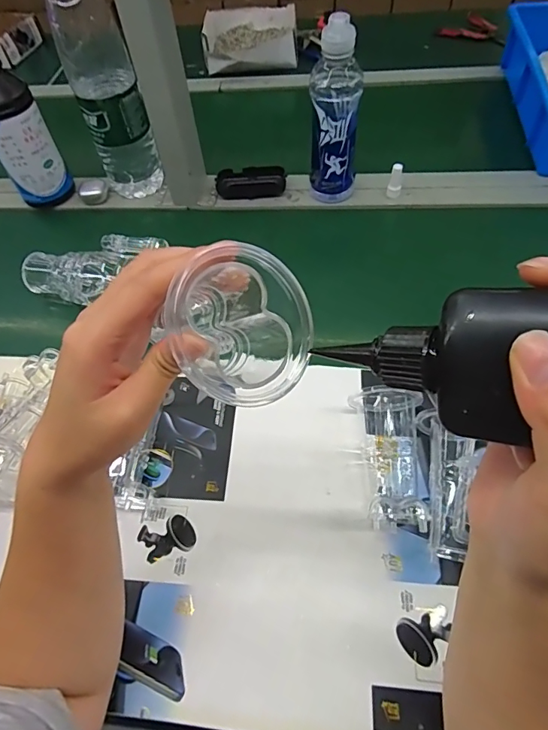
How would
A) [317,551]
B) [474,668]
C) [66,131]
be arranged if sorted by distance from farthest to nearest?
[66,131] > [317,551] > [474,668]

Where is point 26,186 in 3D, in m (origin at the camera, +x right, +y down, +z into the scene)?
(-0.385, -0.277, 0.692)

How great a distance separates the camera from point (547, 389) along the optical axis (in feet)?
0.454

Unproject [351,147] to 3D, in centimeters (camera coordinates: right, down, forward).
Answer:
(11.0, -31.0, 64.5)

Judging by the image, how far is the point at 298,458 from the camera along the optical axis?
1.539 feet

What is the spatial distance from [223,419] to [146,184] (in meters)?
0.471

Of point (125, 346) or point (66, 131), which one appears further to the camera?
point (66, 131)

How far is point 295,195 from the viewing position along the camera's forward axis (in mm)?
720

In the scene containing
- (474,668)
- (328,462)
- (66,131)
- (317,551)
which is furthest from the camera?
(66,131)

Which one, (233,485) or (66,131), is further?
(66,131)

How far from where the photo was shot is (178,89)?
1.967 feet

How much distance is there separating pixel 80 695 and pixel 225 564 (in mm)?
145

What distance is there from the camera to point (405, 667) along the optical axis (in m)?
0.369

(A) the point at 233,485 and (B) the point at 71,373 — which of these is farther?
(A) the point at 233,485

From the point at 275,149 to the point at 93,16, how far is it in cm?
55.9

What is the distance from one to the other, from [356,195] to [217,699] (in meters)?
0.658

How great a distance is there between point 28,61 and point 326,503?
126.2cm

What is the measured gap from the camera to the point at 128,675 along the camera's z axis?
0.374 meters

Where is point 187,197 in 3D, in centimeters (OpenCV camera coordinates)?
(-13.6, -26.3, 70.5)

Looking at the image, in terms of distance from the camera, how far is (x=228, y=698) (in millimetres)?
361

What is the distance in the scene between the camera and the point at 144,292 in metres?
0.199

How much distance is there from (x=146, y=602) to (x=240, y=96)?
0.991 m

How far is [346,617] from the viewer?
15.37 inches
